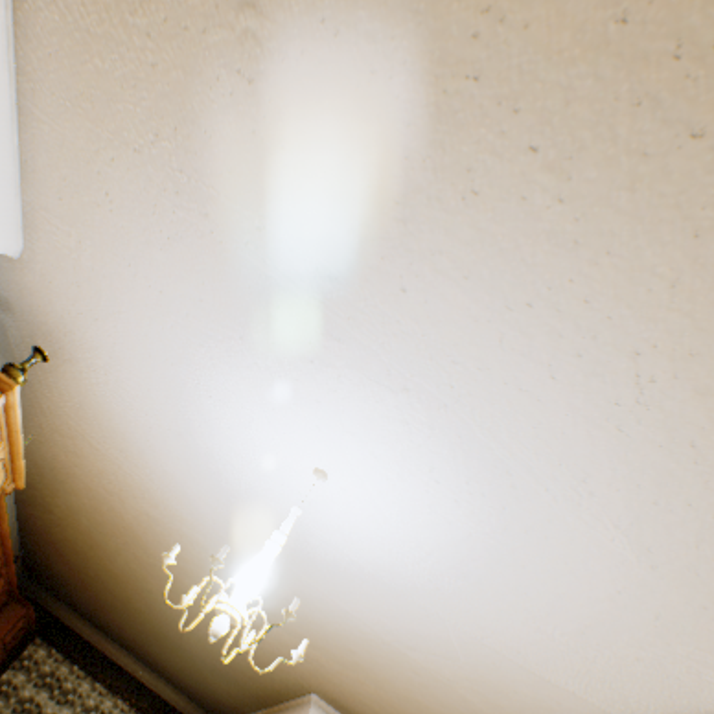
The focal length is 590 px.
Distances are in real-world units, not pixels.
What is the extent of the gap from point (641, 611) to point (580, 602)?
0.93 ft

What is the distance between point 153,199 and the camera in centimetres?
286

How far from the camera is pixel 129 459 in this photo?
4.61 metres

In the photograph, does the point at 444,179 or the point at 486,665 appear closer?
the point at 444,179

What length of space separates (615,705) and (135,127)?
4.24 metres

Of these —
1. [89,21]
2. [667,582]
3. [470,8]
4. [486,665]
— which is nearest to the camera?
[470,8]

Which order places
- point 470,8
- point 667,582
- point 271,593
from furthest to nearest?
point 271,593
point 667,582
point 470,8

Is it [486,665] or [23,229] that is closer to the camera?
[23,229]

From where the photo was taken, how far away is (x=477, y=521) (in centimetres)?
323

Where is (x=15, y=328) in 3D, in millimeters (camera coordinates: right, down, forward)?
(-2566, -214, 4165)

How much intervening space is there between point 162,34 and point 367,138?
91 cm

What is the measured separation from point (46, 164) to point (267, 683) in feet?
19.9

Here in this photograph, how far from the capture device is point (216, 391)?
3548 millimetres

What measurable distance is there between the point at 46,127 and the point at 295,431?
80.0 inches

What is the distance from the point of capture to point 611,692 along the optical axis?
3.62m

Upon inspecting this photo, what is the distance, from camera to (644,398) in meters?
2.41

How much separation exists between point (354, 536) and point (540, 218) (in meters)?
2.42

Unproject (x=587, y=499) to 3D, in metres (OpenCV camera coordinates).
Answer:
(1.04, 0.67, 2.82)

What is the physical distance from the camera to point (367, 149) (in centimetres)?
230

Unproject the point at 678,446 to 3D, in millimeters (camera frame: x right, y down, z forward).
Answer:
(1230, 369, 2472)

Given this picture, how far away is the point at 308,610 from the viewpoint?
4820mm

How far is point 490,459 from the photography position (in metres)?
2.92

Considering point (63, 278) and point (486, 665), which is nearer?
point (63, 278)
